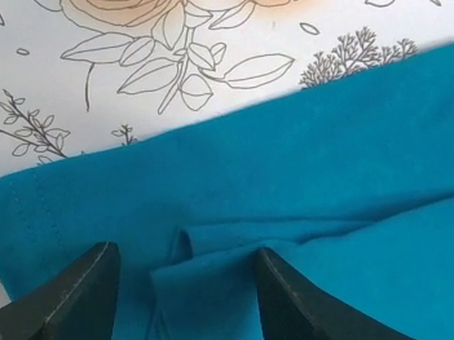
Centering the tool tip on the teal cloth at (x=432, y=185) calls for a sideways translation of 7.8 cm to the right.
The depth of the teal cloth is 15.8 cm.
